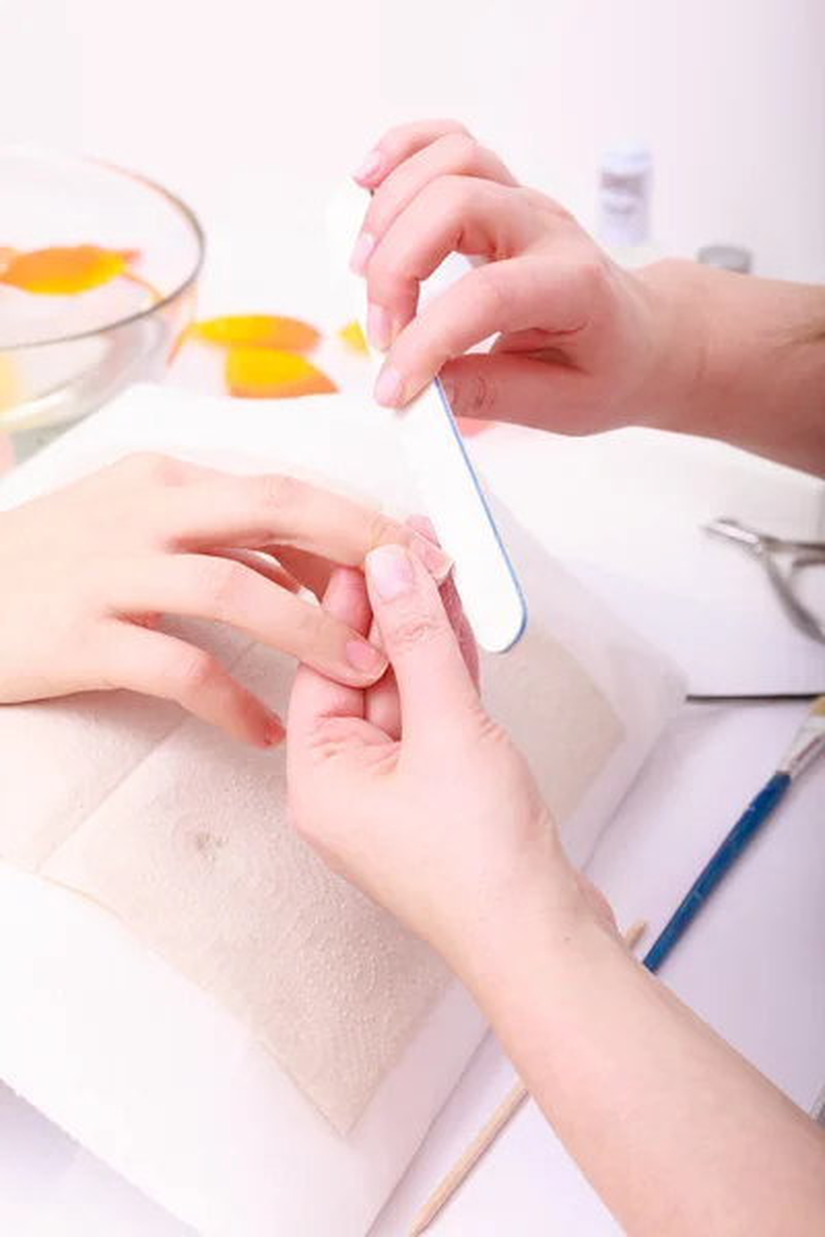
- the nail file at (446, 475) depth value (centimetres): 67.6
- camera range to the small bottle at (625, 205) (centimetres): 108.4
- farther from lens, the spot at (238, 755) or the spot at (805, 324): spot at (805, 324)
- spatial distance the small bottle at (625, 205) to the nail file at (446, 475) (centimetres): 45.2
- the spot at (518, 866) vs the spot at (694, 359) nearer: spot at (518, 866)
